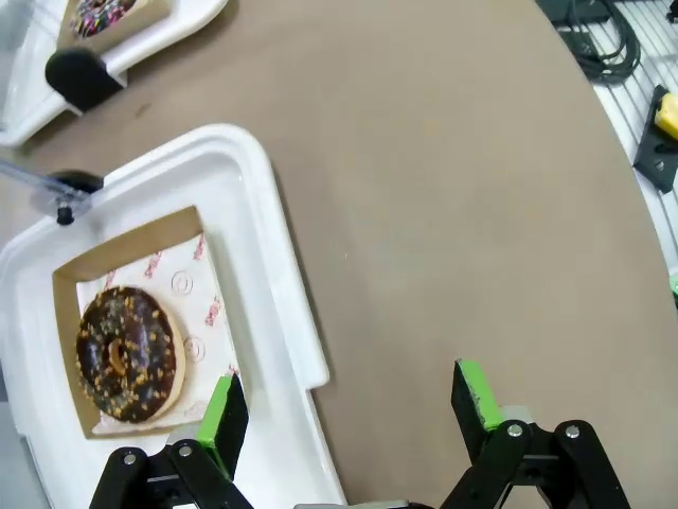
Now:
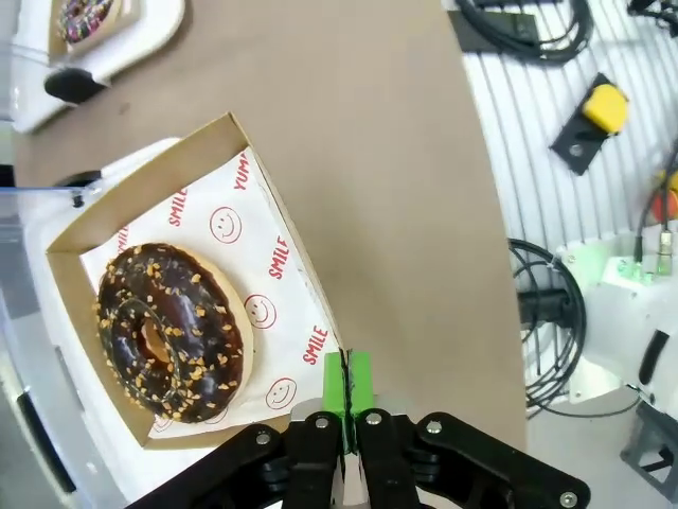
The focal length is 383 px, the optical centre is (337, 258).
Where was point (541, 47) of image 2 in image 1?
[603, 61]
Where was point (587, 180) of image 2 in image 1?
[672, 198]
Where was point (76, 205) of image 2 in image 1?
[64, 220]
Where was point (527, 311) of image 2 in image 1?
hidden
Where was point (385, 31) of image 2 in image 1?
[473, 13]
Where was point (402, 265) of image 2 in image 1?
[547, 290]
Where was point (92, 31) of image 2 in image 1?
[113, 21]
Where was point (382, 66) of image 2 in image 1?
[480, 47]
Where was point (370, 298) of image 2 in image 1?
[509, 344]
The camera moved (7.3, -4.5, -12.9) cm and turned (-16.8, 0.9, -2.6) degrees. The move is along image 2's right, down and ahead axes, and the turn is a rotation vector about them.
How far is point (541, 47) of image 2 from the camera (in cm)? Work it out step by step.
Match in image 1: (603, 61)
Lens distortion: too large to triangulate
Estimated depth ≈ 40.6 cm
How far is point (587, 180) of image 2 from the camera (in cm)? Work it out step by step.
Match in image 1: (672, 198)
Lens distortion: too large to triangulate
Estimated depth ≈ 44.3 cm
